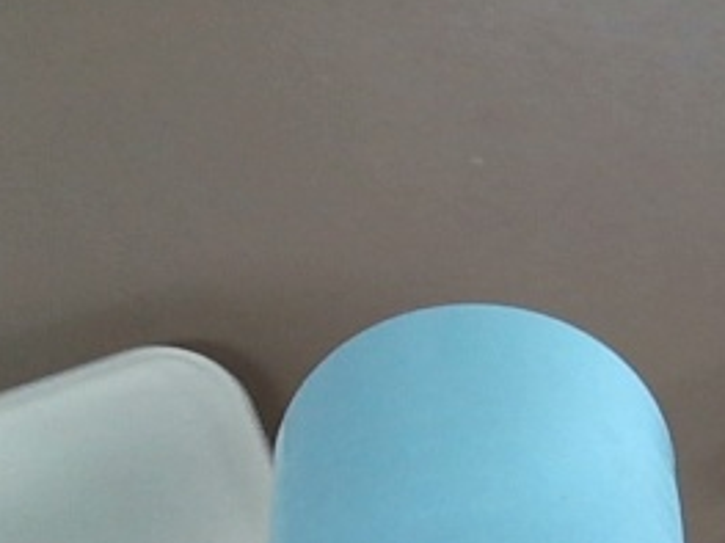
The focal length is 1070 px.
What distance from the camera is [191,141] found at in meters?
0.438

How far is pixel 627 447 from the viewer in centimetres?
15.6

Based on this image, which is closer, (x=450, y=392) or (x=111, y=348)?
(x=450, y=392)

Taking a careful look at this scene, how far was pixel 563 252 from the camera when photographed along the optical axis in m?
0.444

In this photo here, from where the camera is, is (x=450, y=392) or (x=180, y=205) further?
(x=180, y=205)

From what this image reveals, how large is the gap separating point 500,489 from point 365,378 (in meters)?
0.037

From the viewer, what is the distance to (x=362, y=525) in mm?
142

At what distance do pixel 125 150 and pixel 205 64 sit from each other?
0.045 m

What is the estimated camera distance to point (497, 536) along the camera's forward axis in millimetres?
132

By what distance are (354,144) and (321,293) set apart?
0.060 meters

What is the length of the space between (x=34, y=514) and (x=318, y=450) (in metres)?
0.318

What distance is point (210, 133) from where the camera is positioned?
0.438 meters

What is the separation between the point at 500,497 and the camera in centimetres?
13.8

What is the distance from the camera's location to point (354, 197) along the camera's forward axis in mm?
441

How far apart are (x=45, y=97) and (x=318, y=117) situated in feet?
0.327

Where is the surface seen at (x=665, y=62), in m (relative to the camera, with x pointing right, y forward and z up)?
(0.124, 0.437, 0.086)

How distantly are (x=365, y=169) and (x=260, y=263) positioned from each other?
0.183 ft

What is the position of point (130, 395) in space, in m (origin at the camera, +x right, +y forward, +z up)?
(-0.090, 0.444, -0.051)

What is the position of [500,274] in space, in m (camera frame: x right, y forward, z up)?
(0.057, 0.444, -0.001)

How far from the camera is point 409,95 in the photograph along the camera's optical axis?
43.7cm

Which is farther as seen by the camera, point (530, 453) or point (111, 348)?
point (111, 348)
